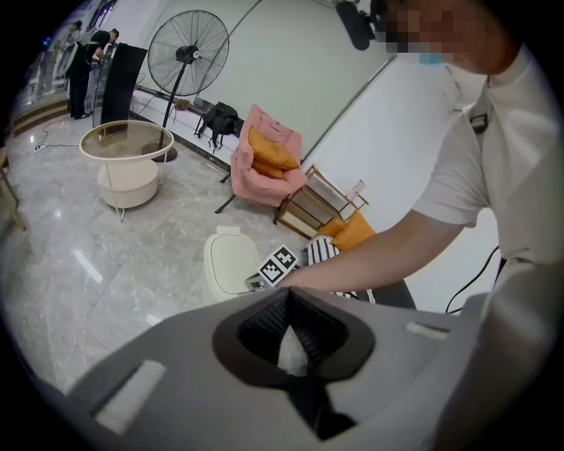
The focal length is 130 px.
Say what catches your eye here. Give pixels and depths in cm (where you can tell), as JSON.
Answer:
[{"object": "standing fan", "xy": [187, 53]}, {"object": "bin", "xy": [231, 260], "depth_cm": 47.2}, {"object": "round table", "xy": [129, 159]}]

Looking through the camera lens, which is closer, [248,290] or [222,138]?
[248,290]

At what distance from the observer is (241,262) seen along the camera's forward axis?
49.3 centimetres

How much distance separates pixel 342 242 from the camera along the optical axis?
1060 millimetres

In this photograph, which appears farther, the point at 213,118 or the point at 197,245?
the point at 213,118

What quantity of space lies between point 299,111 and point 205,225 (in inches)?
62.88

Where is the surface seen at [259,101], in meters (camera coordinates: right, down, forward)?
(-0.292, -1.480, 1.244)

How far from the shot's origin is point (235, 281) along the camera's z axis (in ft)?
1.402

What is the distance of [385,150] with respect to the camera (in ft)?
3.837

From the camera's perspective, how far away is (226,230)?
0.553 meters

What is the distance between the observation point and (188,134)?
51.51 inches

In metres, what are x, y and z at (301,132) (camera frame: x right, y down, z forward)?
(0.219, -1.128, 1.427)

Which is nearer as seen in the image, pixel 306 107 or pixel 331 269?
pixel 331 269

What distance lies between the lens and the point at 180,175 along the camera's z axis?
1.085m

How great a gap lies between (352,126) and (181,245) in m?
1.874

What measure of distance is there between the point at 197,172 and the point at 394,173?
2276 millimetres

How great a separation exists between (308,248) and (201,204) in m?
1.036

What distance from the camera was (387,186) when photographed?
4.435 ft
